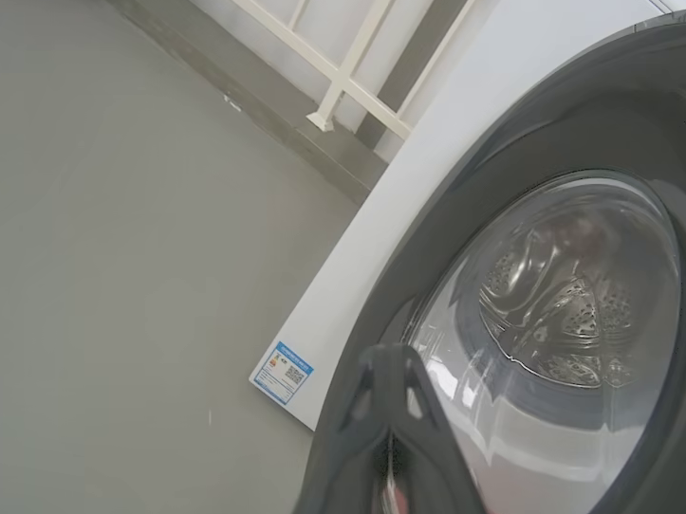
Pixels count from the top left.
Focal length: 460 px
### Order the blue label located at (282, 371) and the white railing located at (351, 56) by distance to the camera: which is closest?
blue label

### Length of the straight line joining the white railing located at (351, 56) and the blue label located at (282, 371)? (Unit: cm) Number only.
102.4

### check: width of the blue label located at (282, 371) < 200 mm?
Yes.

